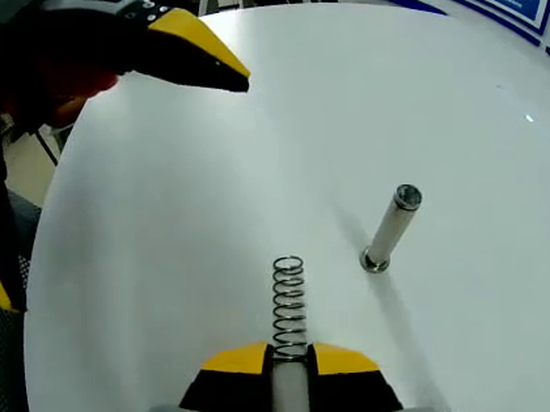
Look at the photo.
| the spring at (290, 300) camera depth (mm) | 132 |
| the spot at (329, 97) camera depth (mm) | 245 |
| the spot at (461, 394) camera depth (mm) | 91 |
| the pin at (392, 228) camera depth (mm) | 108 |
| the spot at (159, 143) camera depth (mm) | 218 |
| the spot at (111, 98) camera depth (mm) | 291 |
